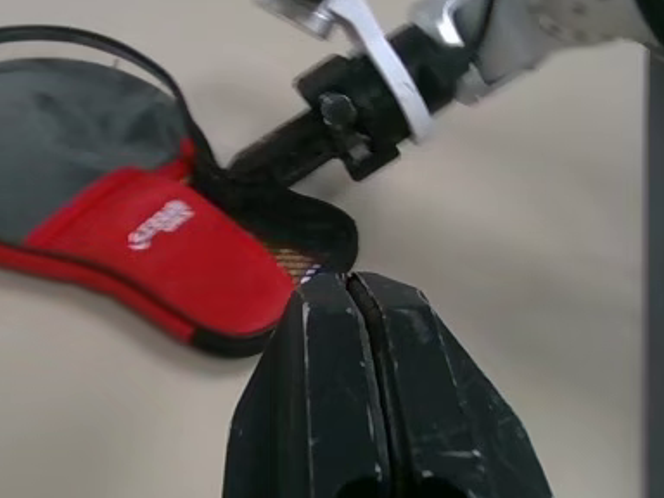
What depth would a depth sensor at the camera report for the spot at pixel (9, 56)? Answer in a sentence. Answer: It's about 44.0 cm away.
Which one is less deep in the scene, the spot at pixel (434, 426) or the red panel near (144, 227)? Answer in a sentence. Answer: The spot at pixel (434, 426) is the nearer one.
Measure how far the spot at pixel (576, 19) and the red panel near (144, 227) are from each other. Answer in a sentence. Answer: I'd say 22.4 cm.
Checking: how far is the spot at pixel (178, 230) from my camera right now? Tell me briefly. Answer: About 32.3 cm.
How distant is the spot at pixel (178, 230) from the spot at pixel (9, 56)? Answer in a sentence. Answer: I'd say 22.1 cm.
